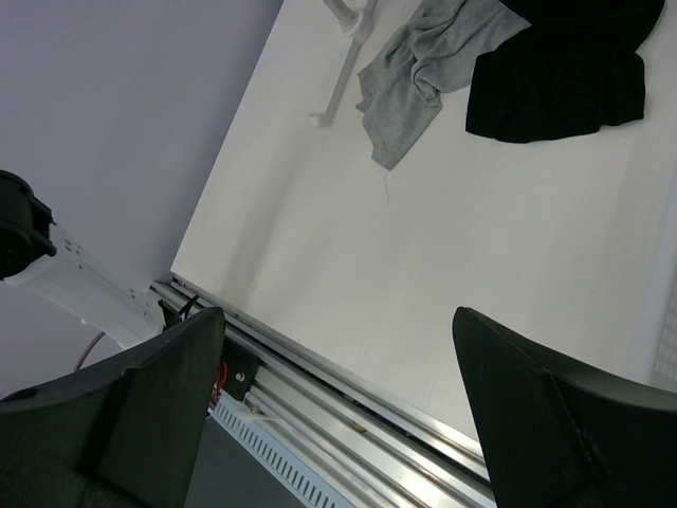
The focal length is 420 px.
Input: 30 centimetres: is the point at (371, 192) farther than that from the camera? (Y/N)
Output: Y.
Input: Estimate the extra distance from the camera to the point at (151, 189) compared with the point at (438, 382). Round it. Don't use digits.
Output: Forty centimetres.
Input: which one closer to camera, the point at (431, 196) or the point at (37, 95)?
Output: The point at (431, 196).
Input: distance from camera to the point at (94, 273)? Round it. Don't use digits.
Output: Forty-six centimetres.
